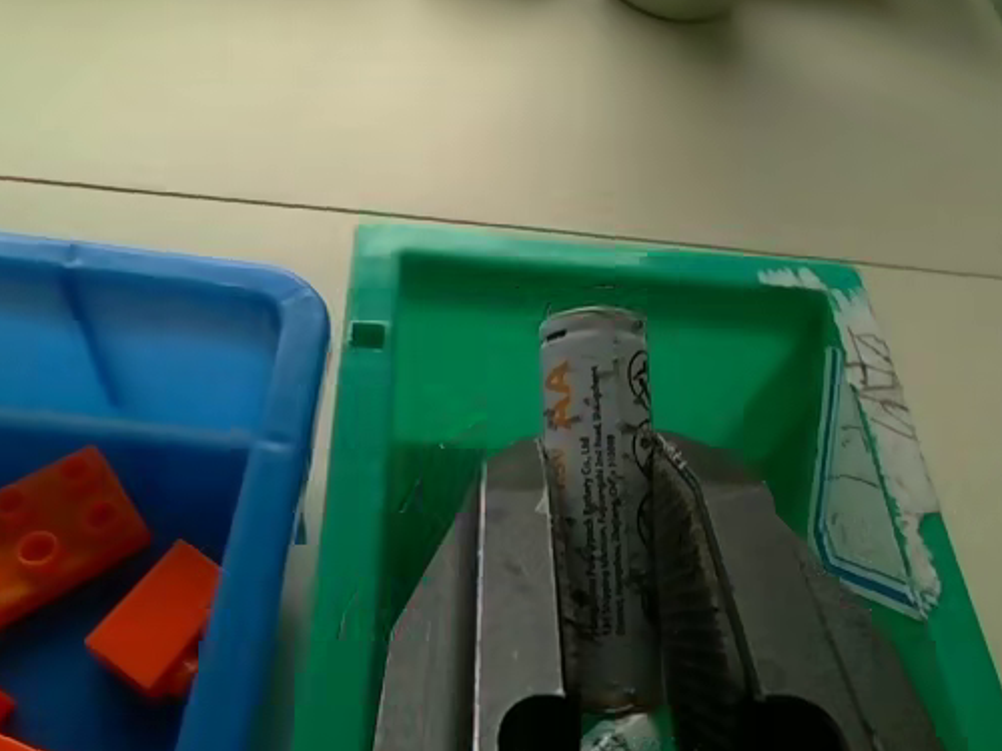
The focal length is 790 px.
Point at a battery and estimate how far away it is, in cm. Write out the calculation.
Location: (596, 391)
Endpoints: (593, 307), (607, 711)
Apparent span = sqrt((607 - 593)^2 + (711 - 307)^2) = 404 px
Real span: about 4.5 cm
Depth = focal length * real span / apparent span = 790 * 4.5 / 404 = 8.8 cm
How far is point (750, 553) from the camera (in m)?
0.068
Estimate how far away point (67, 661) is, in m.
0.186
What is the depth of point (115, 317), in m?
0.186
